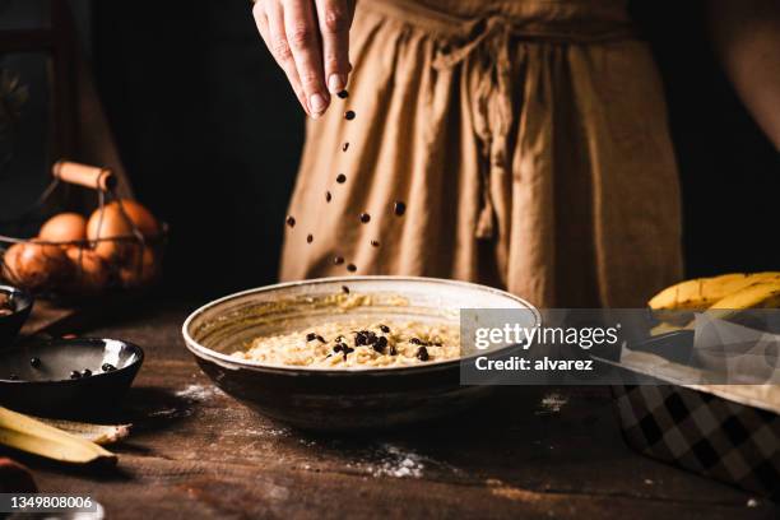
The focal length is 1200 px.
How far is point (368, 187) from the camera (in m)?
1.23
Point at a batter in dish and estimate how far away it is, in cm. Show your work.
Position in the image: (358, 344)
Opposite edges: (233, 354), (458, 342)
Size in the image = sqrt((458 - 233)^2 + (354 - 342)^2) = 225 px
Actual size ≈ 16.6 cm
Distance = focal length * actual size / size in the image = 1200 * 16.6 / 225 = 88.5 cm
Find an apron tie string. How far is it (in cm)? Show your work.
Position in the image: (487, 105)
Opposite edges: (487, 18), (492, 235)
Size in the image = sqrt((492 - 487)^2 + (235 - 18)^2) = 217 px
Actual size ≈ 20.8 cm
Distance = focal length * actual size / size in the image = 1200 * 20.8 / 217 = 115.0 cm
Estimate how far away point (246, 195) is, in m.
1.60
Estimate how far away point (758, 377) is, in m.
0.75
